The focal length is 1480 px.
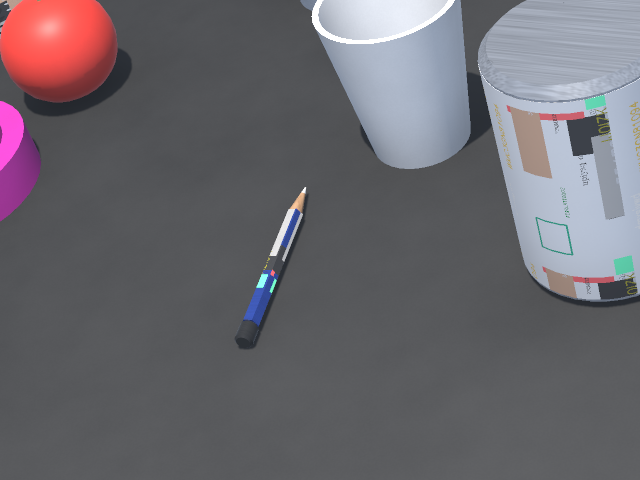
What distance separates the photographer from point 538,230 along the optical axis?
0.591m

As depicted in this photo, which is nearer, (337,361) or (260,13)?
(337,361)

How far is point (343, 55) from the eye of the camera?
0.662 metres

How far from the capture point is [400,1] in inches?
27.78

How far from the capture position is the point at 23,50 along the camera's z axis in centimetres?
79.6

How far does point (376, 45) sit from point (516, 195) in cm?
10.4

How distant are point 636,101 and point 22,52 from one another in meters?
0.379

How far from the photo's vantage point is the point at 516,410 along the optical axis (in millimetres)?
573

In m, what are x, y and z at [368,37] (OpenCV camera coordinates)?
(0.023, -0.097, 0.712)

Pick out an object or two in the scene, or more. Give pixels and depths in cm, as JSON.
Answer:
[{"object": "pencil", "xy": [270, 274], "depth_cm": 66.1}]

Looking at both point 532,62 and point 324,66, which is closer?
point 532,62

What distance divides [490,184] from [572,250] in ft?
0.334

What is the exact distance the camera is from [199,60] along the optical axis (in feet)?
2.725

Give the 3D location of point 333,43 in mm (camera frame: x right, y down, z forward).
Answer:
(6, -87, 660)

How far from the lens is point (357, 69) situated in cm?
66.4

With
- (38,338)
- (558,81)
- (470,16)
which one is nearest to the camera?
(558,81)

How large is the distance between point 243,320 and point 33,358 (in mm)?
103

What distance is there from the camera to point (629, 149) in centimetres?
55.2
